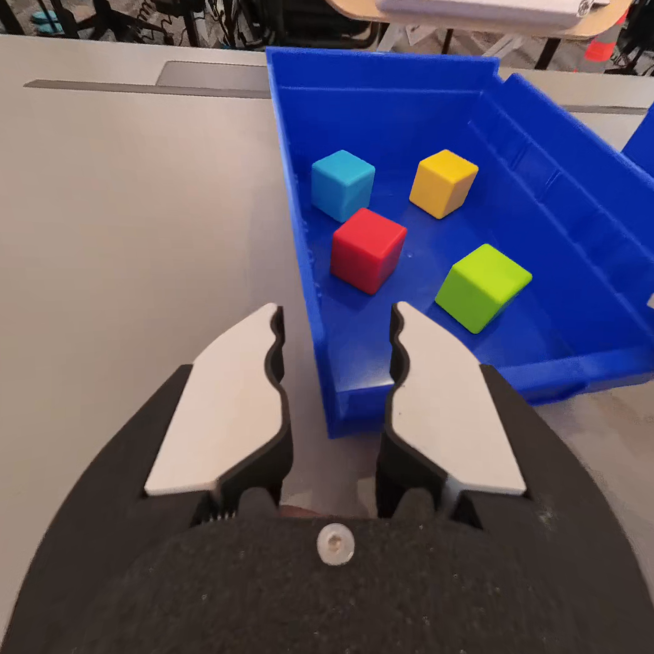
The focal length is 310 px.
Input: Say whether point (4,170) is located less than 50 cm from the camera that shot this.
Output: yep
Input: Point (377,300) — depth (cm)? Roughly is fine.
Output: 24 cm
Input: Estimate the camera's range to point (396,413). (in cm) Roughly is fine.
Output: 8 cm
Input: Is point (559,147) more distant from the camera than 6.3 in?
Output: yep
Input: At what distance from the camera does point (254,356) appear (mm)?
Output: 96 mm
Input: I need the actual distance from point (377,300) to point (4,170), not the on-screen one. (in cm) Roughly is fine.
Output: 38 cm
